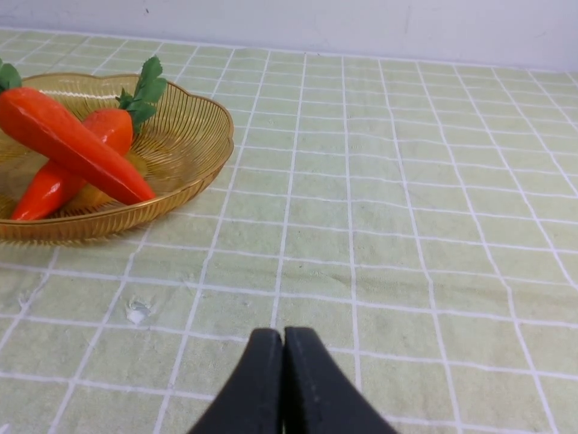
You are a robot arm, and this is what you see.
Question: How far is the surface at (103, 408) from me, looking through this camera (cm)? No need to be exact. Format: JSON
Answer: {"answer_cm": 26}

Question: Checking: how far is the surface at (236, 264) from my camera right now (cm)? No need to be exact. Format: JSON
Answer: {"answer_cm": 36}

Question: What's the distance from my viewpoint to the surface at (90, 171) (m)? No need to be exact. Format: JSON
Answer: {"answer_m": 0.38}

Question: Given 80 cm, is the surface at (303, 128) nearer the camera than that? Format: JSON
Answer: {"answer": true}

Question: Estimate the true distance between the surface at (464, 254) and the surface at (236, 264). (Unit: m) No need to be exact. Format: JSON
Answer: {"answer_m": 0.16}

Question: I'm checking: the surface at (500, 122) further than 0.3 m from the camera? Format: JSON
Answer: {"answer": true}

